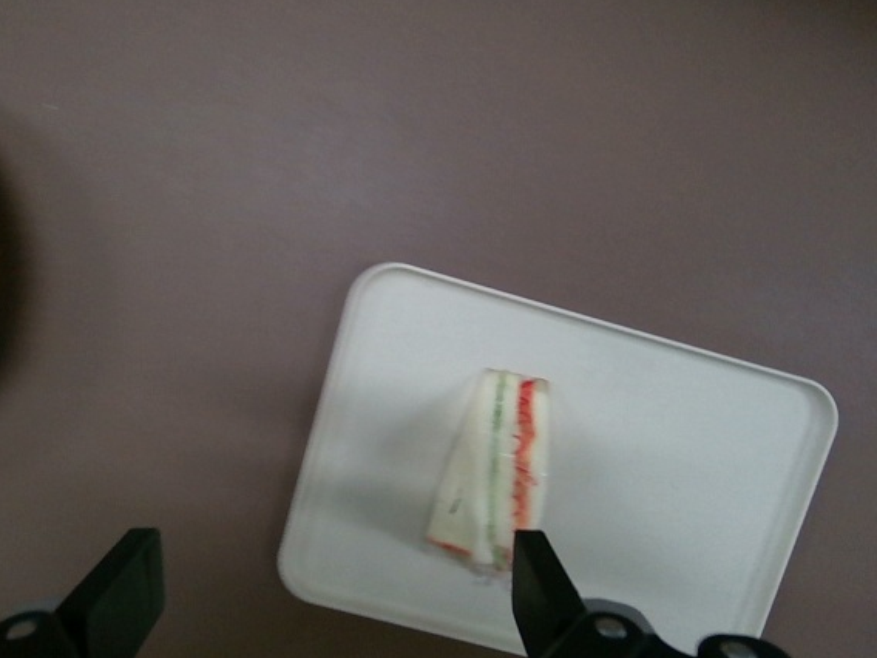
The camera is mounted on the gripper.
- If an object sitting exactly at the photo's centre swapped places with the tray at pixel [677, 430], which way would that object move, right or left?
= right
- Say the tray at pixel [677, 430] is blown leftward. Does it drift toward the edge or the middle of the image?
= the middle
